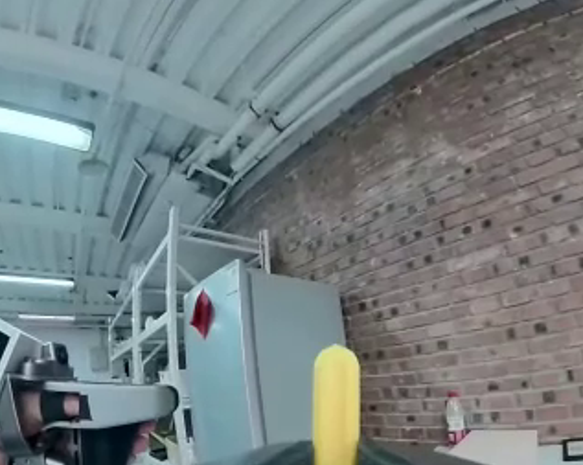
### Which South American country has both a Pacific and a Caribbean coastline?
Colombia has coastlines on both the Pacific Ocean and the Caribbean Sea.

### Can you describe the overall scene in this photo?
The photo looks upward in an indoor room with a brick wall on the right and a pale ceiling with pipes and lights. A tall pale cabinet or fridge with a red item on it stands beside white metal shelving. A yellow rounded object sticks up in the foreground, and part of a hand holding a device shows at the lower left.

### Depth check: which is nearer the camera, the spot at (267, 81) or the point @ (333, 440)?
The point @ (333, 440)

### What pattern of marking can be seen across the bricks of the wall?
Many darker bricks or spots are scattered across the reddish-brown wall.

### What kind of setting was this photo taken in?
An indoor workshop-like room

